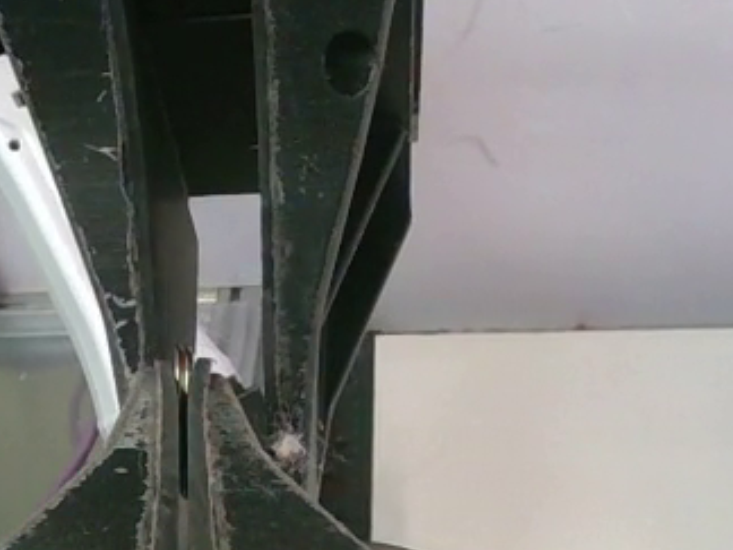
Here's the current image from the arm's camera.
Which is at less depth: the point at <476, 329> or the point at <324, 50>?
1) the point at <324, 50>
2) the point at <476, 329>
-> 1
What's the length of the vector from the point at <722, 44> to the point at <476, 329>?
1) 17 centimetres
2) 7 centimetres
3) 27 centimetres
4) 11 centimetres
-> 3
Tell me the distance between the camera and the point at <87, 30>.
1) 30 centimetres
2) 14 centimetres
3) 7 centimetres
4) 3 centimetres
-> 2
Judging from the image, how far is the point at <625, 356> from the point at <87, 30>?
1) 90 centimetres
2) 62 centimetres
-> 2
